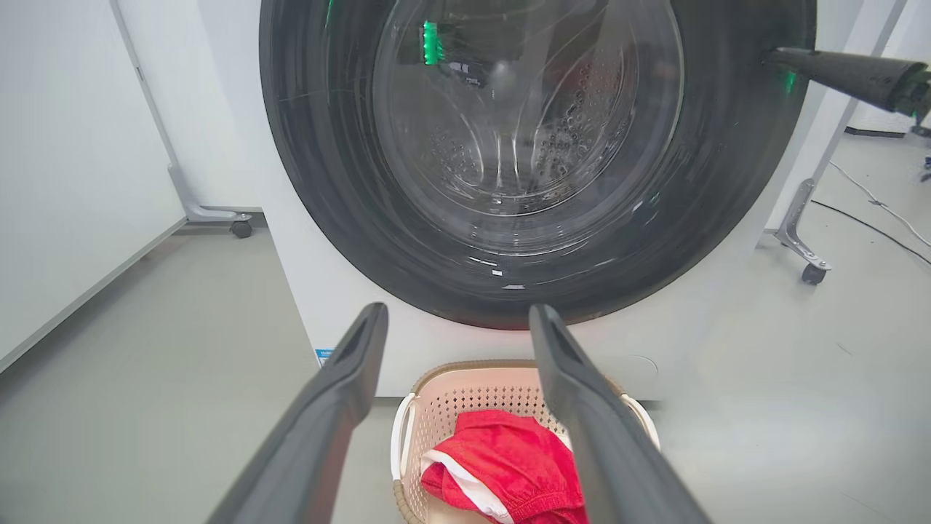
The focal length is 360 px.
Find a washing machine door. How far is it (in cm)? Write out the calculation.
Position in the image: (326, 183)
Edges: (284, 164), (776, 164)
Size in the image = 776 − 284 = 492 px
Physical size ≈ 45.9 cm
Distance = focal length × physical size ÷ size in the image = 360 × 45.9 ÷ 492 = 33.6 cm
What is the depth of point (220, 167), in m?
0.998
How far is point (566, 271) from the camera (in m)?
0.405
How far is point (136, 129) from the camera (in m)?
0.844
